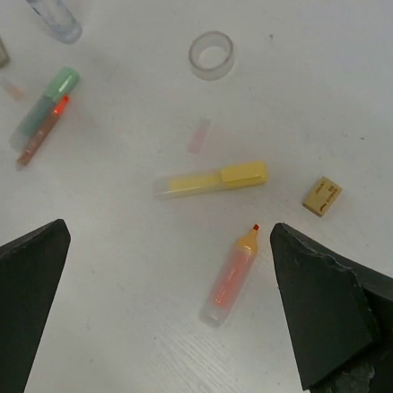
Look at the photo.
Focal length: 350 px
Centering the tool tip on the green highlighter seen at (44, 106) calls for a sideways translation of 166 mm to the left.
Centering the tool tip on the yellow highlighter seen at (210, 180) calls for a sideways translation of 33 mm to the right.
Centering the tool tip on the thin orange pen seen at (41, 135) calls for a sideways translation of 169 mm to the left.
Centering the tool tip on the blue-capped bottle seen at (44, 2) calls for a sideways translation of 152 mm to the left.
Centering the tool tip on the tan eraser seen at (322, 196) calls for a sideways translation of 138 mm to the right.
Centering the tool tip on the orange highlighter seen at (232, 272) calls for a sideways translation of 53 mm to the right.
